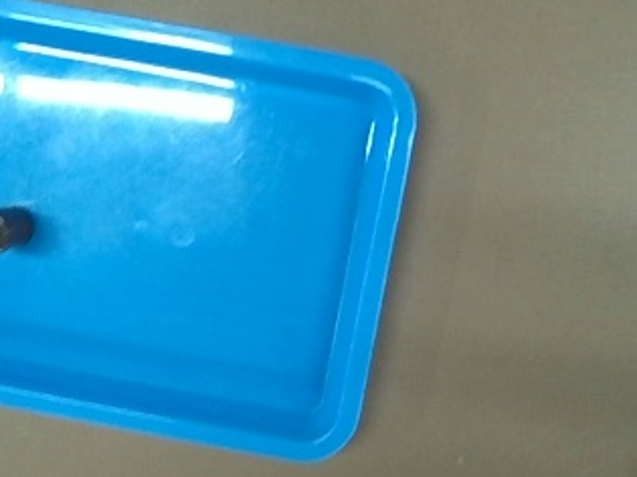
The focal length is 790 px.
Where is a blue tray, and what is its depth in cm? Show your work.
Position in the image: (205, 178)
Edge pixels: (94, 421), (167, 27)
Size in the image = √((167 − 94)² + (421 − 27)²) = 401 px
Real size ≈ 26.1 cm
Depth = focal length × real size ÷ size in the image = 790 × 26.1 ÷ 401 = 51.4 cm
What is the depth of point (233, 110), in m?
0.521
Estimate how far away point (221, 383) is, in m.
0.545
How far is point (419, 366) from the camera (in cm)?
53.8
